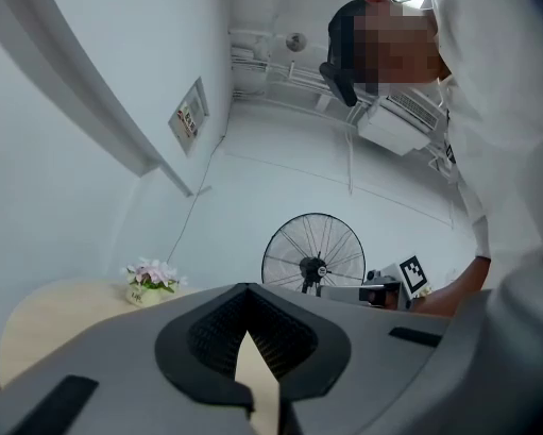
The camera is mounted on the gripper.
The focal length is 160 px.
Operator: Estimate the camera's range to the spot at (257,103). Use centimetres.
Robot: 205.3 cm
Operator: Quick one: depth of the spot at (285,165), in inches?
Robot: 76.3 in
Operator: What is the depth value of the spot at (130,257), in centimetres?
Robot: 84.5 cm
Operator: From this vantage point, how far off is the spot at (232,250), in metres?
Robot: 1.632 m
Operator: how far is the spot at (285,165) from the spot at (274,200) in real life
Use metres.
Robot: 0.486 m
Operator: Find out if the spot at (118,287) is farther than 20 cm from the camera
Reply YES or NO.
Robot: YES
